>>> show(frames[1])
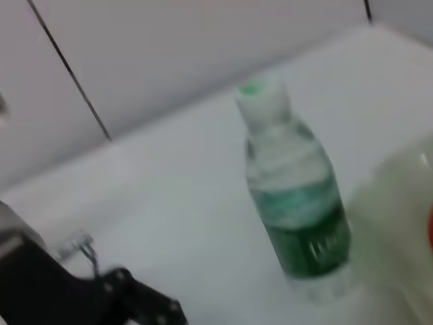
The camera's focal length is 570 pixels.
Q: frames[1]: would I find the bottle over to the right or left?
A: right
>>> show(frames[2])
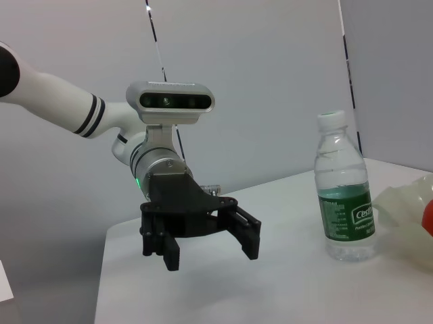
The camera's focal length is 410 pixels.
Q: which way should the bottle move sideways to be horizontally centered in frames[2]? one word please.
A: left
